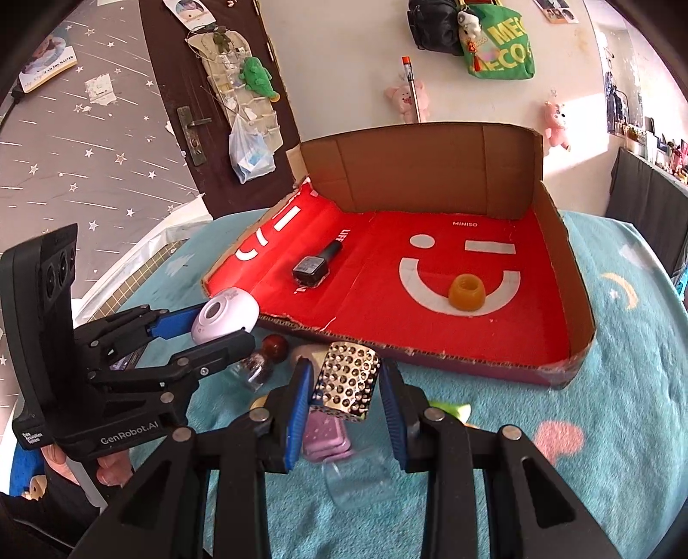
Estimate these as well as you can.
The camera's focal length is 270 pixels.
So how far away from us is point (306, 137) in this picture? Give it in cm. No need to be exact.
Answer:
Estimated at 134 centimeters.
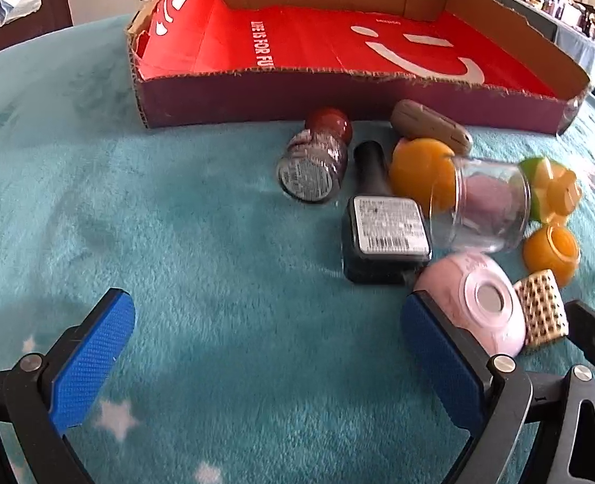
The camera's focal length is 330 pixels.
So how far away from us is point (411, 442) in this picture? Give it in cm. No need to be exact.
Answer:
Estimated at 10 centimeters.
